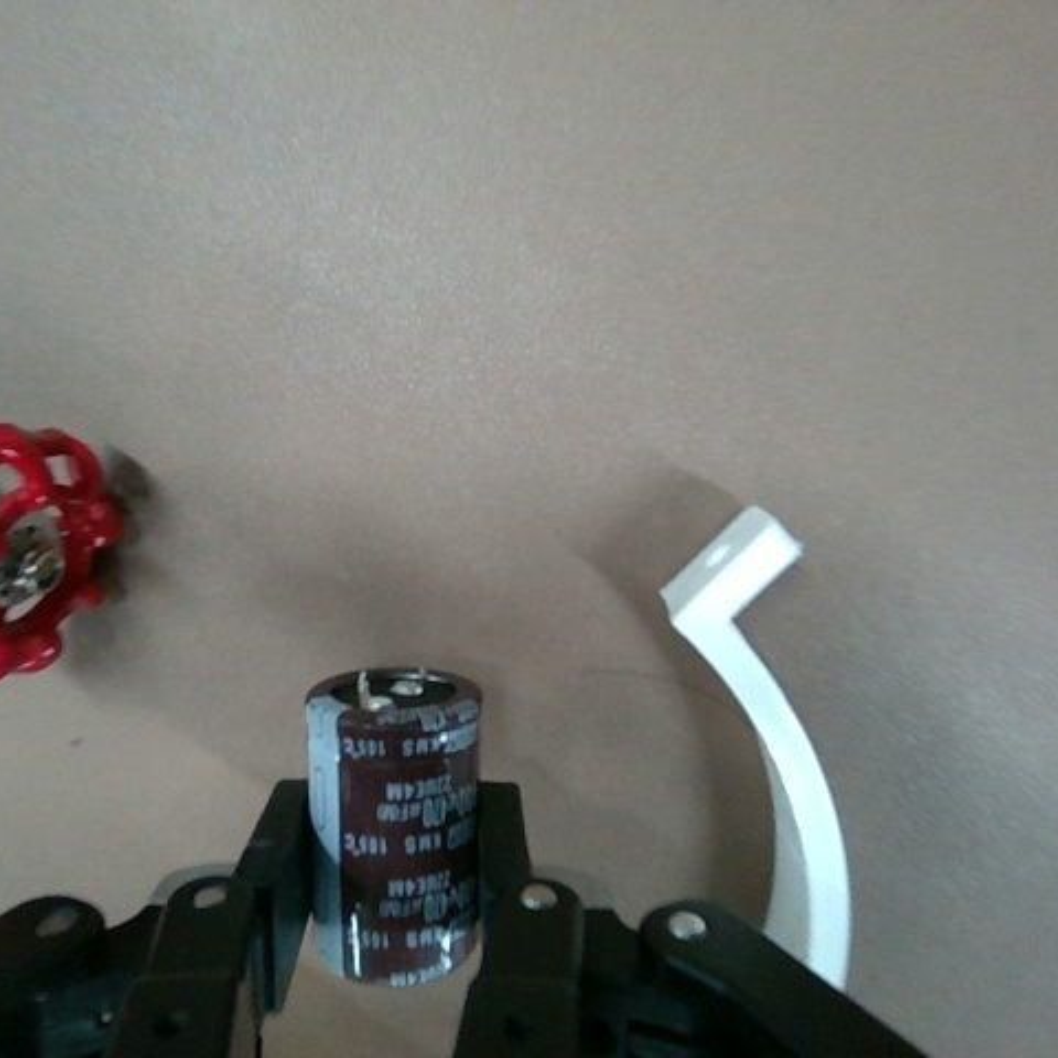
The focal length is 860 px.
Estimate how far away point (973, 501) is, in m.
0.166
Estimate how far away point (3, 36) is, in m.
0.174
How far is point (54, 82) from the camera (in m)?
0.175
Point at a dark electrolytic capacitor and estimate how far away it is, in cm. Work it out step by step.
Position in the image: (393, 732)
Edges: (393, 671), (393, 984)
Apparent span = 984 - 671 = 313 px
Physical span ≈ 5.1 cm
Distance from the camera = focal length × physical span / apparent span = 860 × 5.1 / 313 = 14.0 cm
